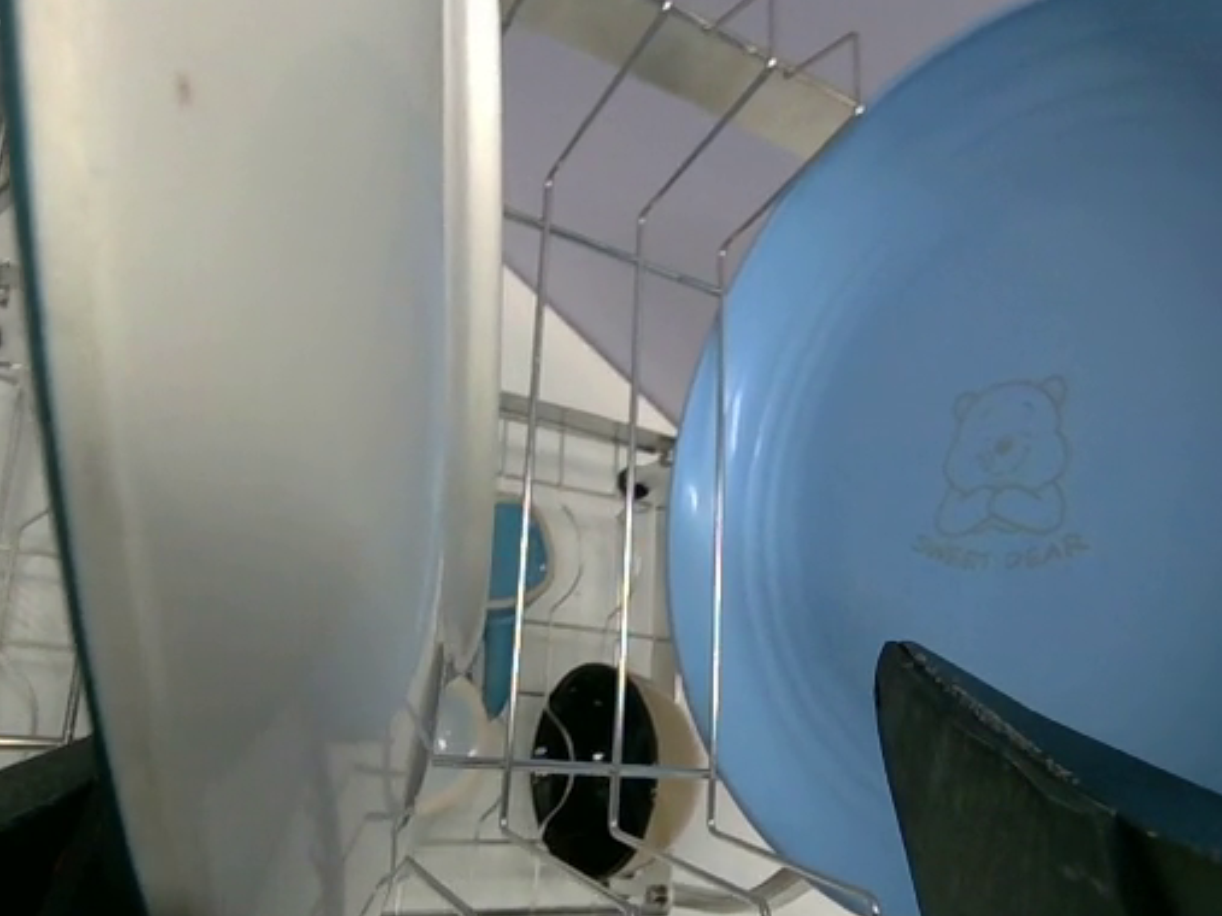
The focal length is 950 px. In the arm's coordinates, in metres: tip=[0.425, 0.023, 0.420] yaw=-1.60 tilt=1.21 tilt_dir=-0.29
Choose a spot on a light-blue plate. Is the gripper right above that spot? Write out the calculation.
Light-blue plate: pixel (1071, 338)
Spot straight below the gripper: (178, 736)
Error right in the image ≈ 0.105 m
Error up in the image ≈ 0.076 m
Image right, in the arm's axes = (cos(yaw), sin(yaw)) = (cos(-1.60), sin(-1.60)) = (-0.029, -1.000)
Image up, in the arm's axes = (-sin(yaw), cos(yaw)) = (1.000, -0.029)
Move = error right × image right + error up × image up = 0.105 × (-0.029, -1.000) + 0.076 × (1.000, -0.029) = (0.073, -0.107) m
New position = tip + move = (0.425, 0.023) + (0.073, -0.107) = (0.498, -0.084) m
Distance to move = √(0.073² + (-0.107)²) = 0.130 m
Lined up (within 0.02 m)? 0.130 ≥ 0.02, so no
